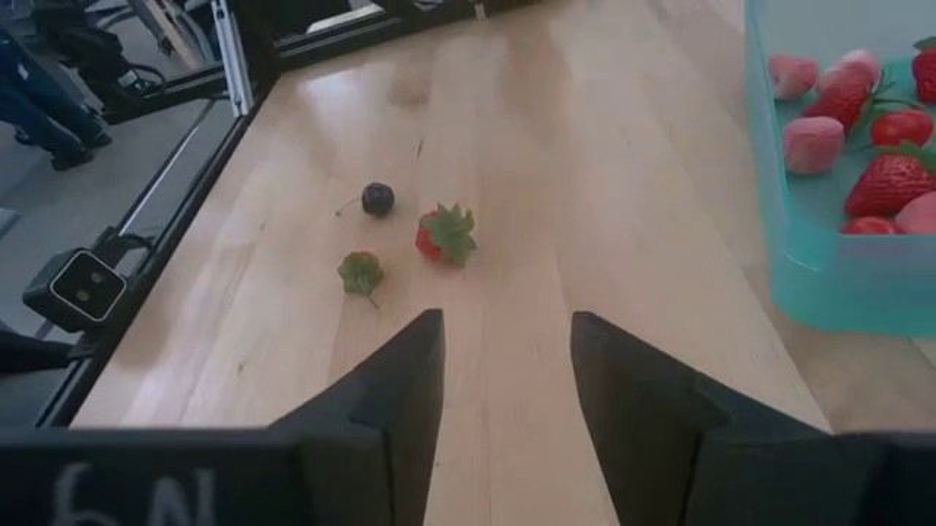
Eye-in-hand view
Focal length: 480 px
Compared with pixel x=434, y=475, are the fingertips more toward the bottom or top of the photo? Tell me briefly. The fingertips are closer to the top edge than pixel x=434, y=475.
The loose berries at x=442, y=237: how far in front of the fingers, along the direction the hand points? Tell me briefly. Roughly 18.4 cm.
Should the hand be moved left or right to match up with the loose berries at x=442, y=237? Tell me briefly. Should be left.
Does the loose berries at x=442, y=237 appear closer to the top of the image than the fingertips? Yes.
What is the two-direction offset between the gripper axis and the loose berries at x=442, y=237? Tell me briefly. You'd move 2.6 cm left and 3.4 cm down.
